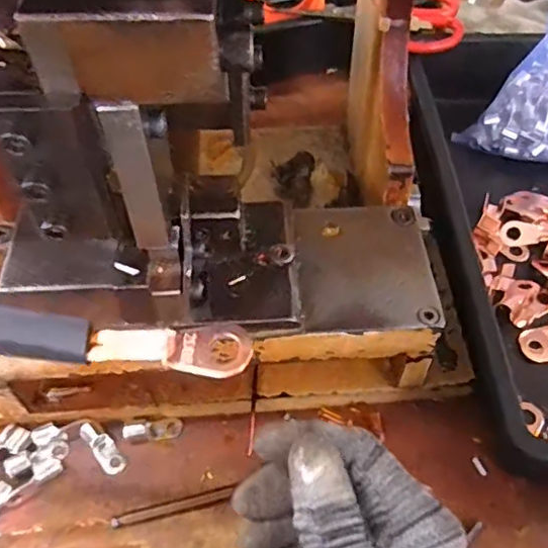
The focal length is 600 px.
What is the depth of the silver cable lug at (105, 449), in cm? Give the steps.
Edge pixels: (86, 422), (119, 473)
True size ~ 3.5 cm
Size in the image = sqrt((119 - 86)**2 + (473 - 422)**2) = 61 px
Distance from the camera = focal length * true size / size in the image = 600 * 3.5 / 61 = 34.4 cm
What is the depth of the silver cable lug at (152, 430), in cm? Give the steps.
Edge pixels: (121, 434), (183, 427)
True size ~ 3.5 cm
Size in the image = sqrt((183 - 121)**2 + (434 - 427)**2) = 62 px
Distance from the camera = focal length * true size / size in the image = 600 * 3.5 / 62 = 33.9 cm
